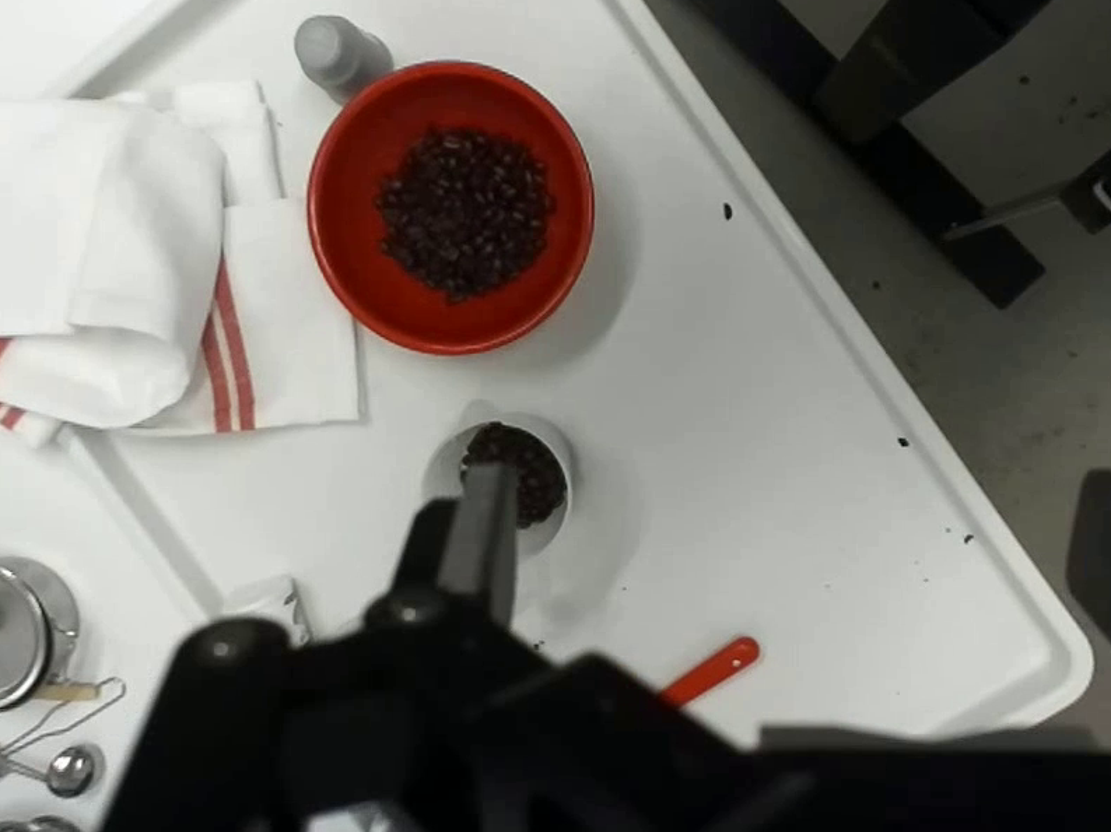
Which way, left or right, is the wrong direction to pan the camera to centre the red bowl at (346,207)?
Right.
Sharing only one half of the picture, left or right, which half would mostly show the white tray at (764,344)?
Right.
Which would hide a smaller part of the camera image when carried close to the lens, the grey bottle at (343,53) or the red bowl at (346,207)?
The grey bottle.
